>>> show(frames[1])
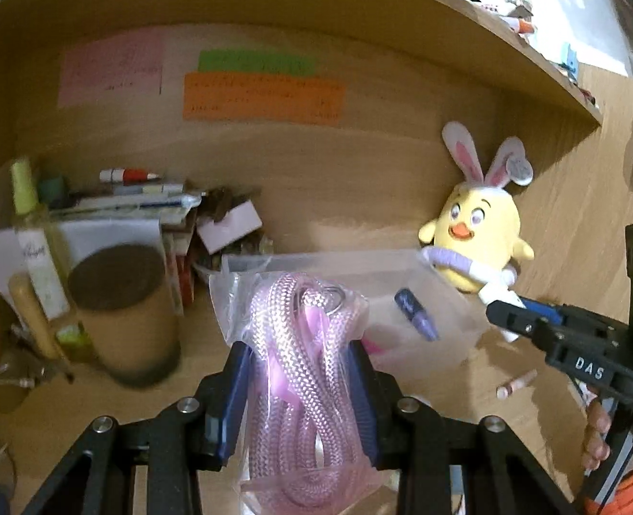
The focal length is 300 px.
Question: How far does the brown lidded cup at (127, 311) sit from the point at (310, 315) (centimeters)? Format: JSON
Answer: {"estimate_cm": 15.3}

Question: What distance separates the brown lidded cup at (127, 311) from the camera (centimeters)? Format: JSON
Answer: {"estimate_cm": 18.3}

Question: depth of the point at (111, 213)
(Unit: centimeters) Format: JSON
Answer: {"estimate_cm": 22.9}

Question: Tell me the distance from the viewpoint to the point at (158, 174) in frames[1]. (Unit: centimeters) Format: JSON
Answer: {"estimate_cm": 33.4}

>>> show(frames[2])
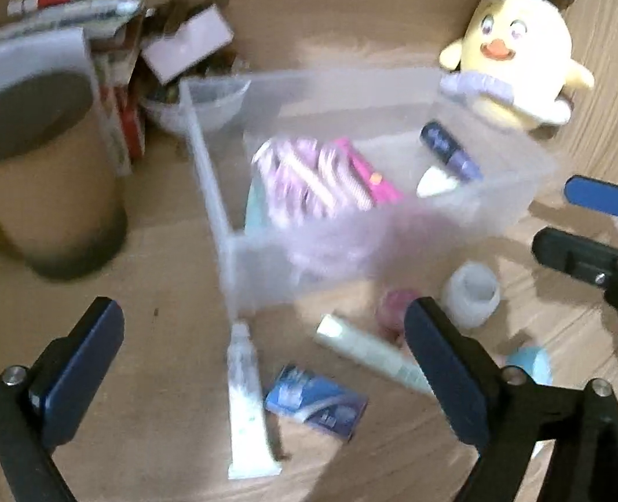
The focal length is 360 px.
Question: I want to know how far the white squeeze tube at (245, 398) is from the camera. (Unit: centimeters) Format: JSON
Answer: {"estimate_cm": 16.6}

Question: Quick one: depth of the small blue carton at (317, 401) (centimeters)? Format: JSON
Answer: {"estimate_cm": 17.4}

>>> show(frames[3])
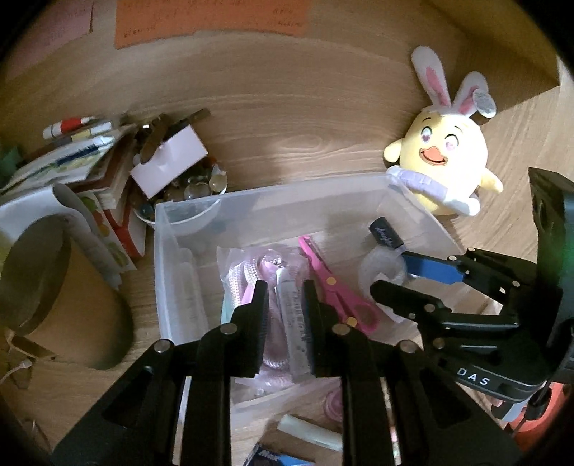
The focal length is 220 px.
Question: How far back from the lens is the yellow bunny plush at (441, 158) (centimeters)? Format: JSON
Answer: {"estimate_cm": 24.6}

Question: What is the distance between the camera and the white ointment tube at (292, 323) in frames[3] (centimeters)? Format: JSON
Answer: {"estimate_cm": 12.8}

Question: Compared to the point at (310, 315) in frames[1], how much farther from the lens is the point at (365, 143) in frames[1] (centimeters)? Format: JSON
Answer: {"estimate_cm": 29.2}

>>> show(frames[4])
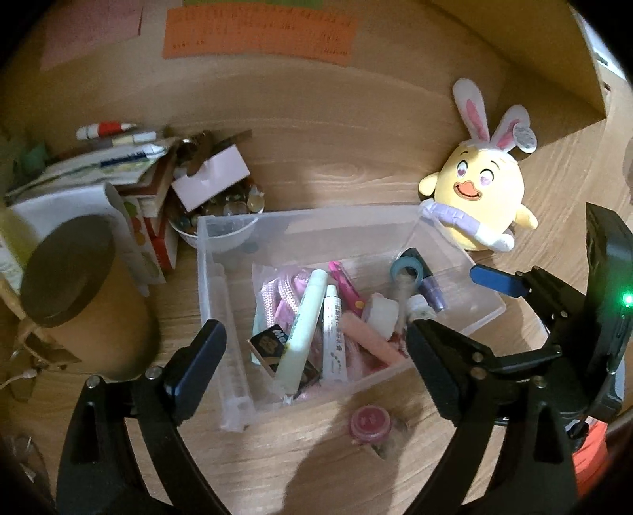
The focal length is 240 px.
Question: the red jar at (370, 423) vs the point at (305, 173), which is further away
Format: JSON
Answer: {"estimate": "point at (305, 173)"}

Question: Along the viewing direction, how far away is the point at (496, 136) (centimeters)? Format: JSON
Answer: {"estimate_cm": 27.9}

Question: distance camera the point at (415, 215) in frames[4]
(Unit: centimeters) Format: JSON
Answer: {"estimate_cm": 28.3}

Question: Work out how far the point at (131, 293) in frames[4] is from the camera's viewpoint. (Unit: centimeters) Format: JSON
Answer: {"estimate_cm": 13.5}

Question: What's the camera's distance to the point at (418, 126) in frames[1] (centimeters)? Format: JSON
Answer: {"estimate_cm": 41.6}

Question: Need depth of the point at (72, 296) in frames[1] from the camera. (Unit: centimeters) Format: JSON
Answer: {"estimate_cm": 17.0}

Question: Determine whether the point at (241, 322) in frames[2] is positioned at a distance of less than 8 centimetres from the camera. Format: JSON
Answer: {"estimate": false}

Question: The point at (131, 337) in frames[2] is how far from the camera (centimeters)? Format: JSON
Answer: {"estimate_cm": 18.8}

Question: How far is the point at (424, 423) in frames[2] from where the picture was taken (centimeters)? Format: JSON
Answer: {"estimate_cm": 17.7}

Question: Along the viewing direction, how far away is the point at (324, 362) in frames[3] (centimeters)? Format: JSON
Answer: {"estimate_cm": 6.5}

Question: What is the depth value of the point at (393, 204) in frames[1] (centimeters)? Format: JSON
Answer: {"estimate_cm": 48.0}

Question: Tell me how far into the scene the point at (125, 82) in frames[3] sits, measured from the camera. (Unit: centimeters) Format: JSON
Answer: {"estimate_cm": 14.4}

